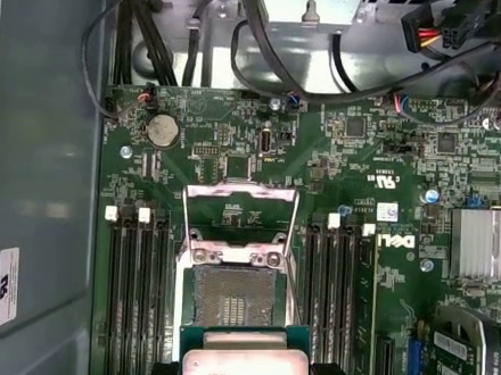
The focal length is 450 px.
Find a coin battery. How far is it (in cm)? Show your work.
Pixel: (161, 130)
Edge pixels: (151, 142), (175, 118)
Size in the image = sqrt((175 - 151)^2 + (142 - 118)^2) = 34 px
Real size ≈ 2.2 cm
Depth = focal length * real size / size in the image = 450 * 2.2 / 34 = 29.1 cm
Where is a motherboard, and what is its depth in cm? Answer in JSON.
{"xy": [366, 159], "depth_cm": 28.7}
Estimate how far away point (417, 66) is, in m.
0.30
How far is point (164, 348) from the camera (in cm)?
28.7
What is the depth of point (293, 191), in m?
0.23
